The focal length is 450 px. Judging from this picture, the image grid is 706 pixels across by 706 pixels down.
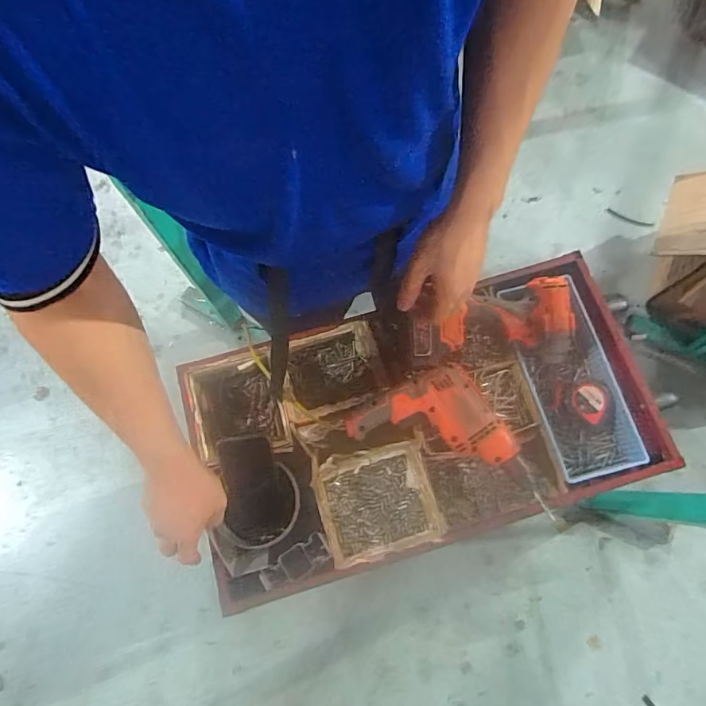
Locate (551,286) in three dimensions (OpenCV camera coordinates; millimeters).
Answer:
(290, -97, 661)

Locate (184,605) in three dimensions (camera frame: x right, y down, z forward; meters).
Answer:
(-0.448, 0.673, 1.207)

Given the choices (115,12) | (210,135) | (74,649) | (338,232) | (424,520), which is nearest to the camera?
(115,12)

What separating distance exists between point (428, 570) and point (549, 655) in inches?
13.81

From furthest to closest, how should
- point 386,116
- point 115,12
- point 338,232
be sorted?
point 338,232
point 386,116
point 115,12

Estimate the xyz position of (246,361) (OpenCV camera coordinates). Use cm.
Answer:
(-15.9, 1.3, 67.8)

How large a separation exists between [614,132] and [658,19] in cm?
50.3

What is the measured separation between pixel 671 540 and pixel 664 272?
0.771 m

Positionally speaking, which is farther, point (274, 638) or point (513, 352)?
point (274, 638)

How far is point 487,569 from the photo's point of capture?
4.030 feet

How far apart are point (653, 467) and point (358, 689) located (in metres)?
0.951

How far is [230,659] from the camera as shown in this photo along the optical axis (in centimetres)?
116.6

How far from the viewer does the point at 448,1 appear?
249 millimetres

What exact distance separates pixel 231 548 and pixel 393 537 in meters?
0.224

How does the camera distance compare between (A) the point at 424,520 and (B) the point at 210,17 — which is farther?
(A) the point at 424,520

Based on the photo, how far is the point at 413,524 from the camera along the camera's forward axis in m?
0.643

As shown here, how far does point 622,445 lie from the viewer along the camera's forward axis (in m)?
0.665

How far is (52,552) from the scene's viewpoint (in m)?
1.249

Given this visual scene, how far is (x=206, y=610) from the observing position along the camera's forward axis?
1205mm

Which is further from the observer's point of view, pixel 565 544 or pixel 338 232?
pixel 565 544

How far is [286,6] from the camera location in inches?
8.61

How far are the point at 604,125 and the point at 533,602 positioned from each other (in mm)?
1623

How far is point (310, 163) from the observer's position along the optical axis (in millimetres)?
325
